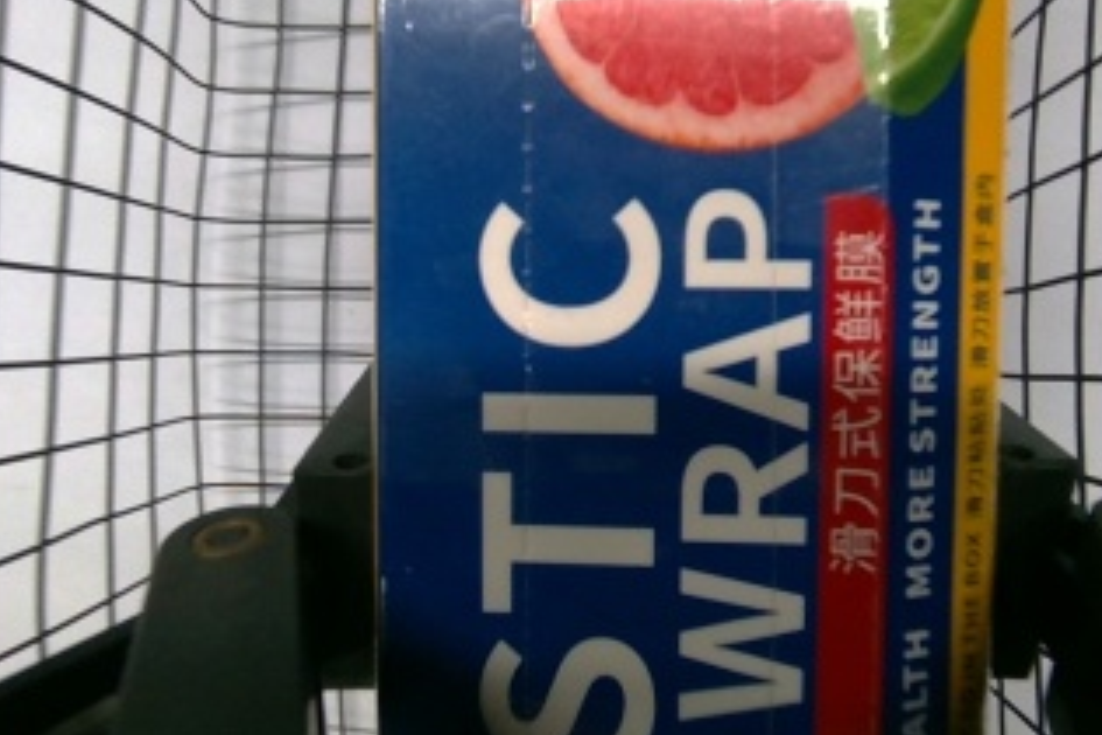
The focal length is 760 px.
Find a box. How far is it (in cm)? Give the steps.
Position in the image: (669, 351)
Opposite edges: (376, 336), (998, 336)
Apparent size = 998 - 376 = 622 px
Physical size ≈ 4.7 cm
Distance from the camera = focal length * physical size / apparent size = 760 * 4.7 / 622 = 5.7 cm
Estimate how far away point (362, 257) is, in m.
0.15
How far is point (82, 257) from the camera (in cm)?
16.1
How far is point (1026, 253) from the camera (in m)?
0.14
